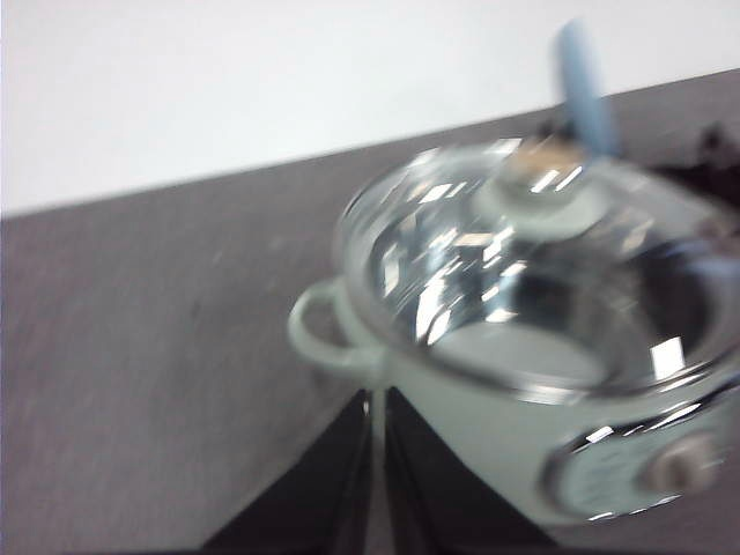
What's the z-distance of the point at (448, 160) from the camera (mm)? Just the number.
393
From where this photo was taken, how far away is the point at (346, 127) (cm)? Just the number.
76.8
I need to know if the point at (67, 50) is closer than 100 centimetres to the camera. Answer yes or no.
yes
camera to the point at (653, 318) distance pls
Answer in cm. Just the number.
38.1
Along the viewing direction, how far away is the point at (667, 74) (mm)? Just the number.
921
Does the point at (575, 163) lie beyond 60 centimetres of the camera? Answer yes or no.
no
